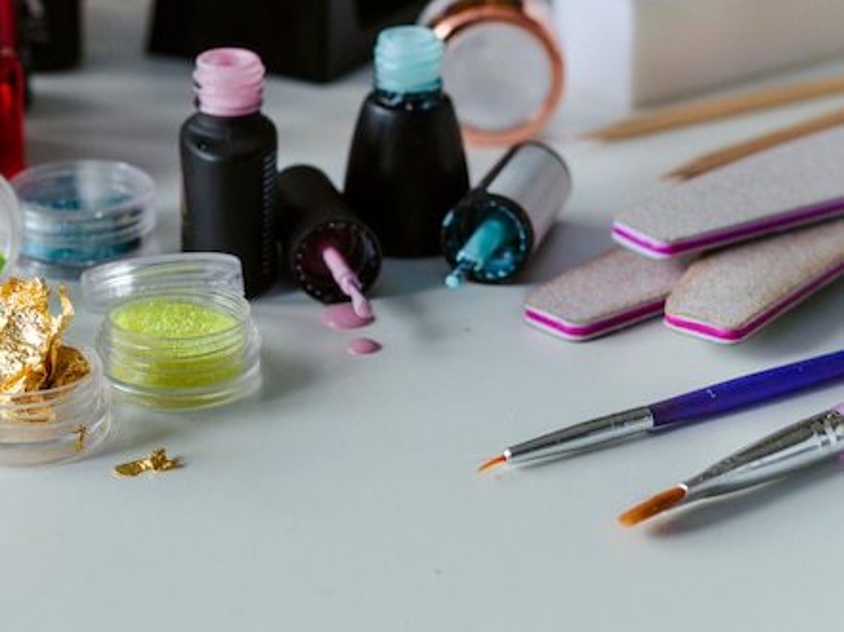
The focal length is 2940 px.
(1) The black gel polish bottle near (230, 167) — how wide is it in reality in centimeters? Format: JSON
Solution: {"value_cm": 1.8}
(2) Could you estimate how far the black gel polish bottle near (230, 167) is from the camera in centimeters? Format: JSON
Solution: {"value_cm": 54.8}
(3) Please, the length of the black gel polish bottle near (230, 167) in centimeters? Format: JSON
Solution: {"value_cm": 4.7}
